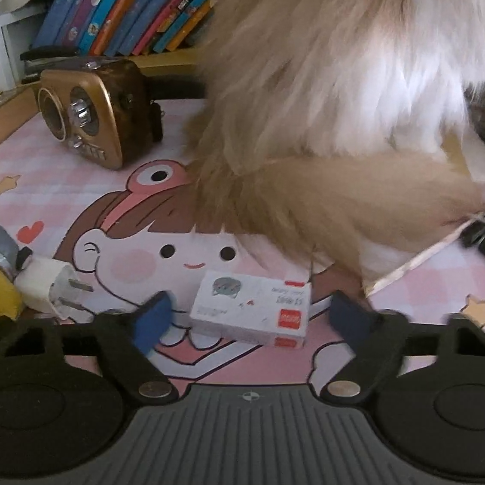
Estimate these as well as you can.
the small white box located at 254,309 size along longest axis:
0.054 m
